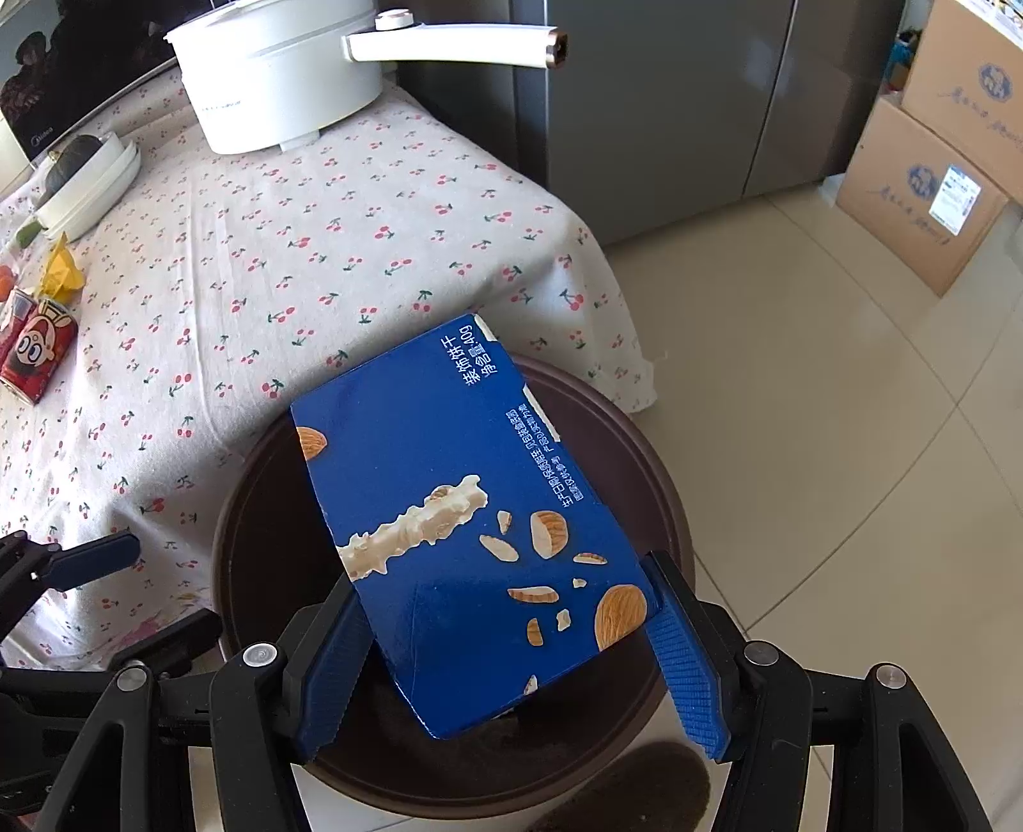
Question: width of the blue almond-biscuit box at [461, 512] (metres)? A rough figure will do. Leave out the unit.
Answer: 0.06

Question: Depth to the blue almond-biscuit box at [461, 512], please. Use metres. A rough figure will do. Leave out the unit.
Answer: 0.10

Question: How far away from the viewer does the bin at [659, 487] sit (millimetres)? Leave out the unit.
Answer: 230

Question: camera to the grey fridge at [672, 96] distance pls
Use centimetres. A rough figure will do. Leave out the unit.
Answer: 45

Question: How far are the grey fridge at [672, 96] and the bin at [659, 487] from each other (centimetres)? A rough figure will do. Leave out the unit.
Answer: 52

